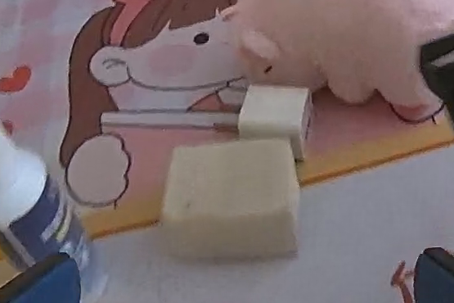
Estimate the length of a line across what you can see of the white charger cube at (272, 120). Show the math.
Physical span ≈ 3.1 cm
Endpoints: (237, 116), (307, 125)
Span in pixels = √((307 − 237)² + (125 − 116)²) = 71 px
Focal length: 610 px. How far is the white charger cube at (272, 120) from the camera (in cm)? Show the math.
Distance = focal length × physical span ÷ span in pixels = 610 × 3.1 ÷ 71 = 26.6 cm
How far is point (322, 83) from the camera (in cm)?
28.2
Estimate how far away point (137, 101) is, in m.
0.32
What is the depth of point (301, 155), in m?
0.27
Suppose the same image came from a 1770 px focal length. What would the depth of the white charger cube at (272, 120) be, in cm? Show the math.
Distance = focal length × physical span ÷ span in pixels = 1770 × 3.1 ÷ 71 = 77.3 cm
